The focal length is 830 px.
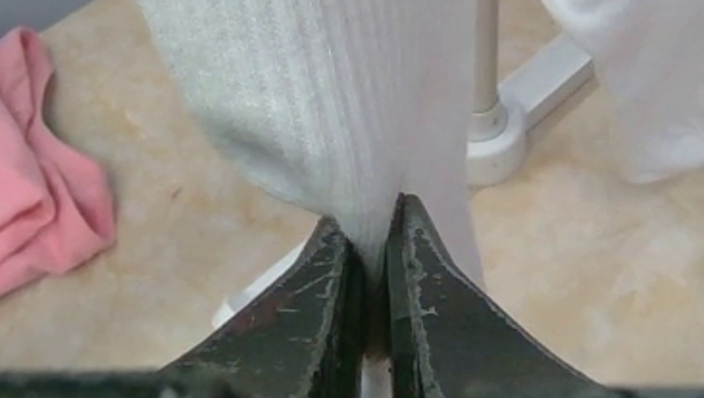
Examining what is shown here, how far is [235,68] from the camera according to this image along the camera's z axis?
0.10m

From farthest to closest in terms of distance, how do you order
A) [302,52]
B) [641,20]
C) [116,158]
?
1. [116,158]
2. [641,20]
3. [302,52]

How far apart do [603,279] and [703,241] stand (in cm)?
6.1

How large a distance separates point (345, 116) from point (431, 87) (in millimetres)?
24

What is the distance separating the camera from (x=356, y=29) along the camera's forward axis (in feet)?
0.35

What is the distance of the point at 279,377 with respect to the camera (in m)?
0.08

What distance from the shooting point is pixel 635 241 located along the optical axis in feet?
1.49

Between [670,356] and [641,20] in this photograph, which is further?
[670,356]

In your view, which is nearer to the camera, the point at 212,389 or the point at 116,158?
the point at 212,389

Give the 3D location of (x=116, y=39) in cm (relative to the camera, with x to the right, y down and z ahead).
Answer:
(-17.4, -11.9, 61.6)

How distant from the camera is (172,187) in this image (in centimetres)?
52.5

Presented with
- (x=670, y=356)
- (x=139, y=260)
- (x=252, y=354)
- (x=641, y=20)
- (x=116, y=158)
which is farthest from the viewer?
(x=116, y=158)

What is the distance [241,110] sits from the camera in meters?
0.11

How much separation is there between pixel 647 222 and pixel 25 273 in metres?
0.35

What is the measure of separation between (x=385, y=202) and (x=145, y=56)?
1.677 ft

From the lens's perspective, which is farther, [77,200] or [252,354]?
[77,200]

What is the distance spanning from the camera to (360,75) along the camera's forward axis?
4.32 inches

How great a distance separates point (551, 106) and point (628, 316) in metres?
0.14

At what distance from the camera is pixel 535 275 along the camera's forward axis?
45.2 centimetres

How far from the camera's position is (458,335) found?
8.8cm

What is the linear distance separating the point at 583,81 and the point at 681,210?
10.8cm

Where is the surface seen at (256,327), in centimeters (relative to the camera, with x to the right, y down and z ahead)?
(-1.0, 1.3, 9.1)

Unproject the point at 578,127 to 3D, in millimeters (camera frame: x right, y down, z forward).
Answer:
(140, -44, 507)
